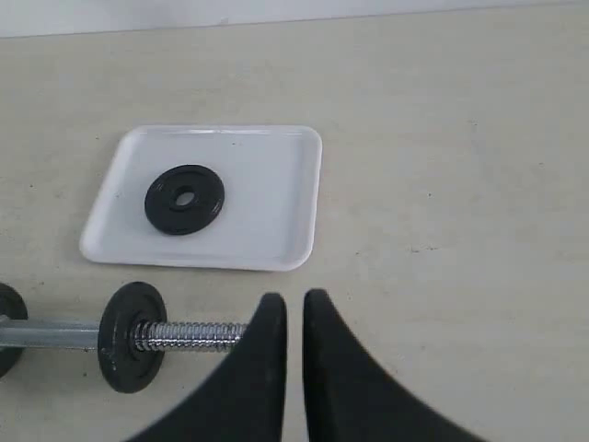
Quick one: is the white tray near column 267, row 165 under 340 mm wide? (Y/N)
Y.
